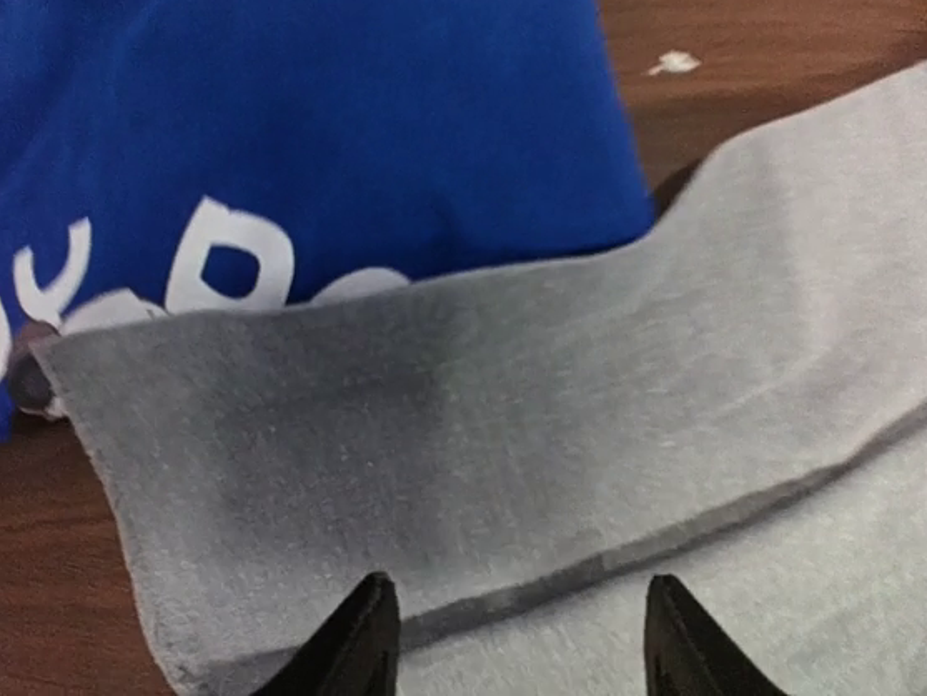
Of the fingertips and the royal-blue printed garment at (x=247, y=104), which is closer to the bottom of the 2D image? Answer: the fingertips
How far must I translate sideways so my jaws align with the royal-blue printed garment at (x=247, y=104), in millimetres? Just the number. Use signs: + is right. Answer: -60
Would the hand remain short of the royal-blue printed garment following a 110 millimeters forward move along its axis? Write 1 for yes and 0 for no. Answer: 0
